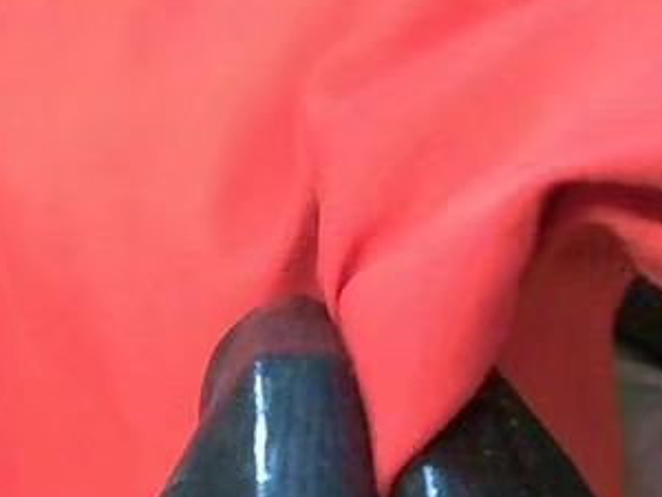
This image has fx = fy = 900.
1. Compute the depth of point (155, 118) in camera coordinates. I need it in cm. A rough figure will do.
~14 centimetres.
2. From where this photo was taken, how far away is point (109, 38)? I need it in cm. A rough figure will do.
~17 centimetres.
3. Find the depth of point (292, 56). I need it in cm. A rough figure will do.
~12 centimetres.
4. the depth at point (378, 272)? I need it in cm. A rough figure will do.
~8 centimetres.
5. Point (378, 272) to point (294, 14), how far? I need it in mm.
~62 millimetres.
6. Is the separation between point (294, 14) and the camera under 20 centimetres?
Yes.
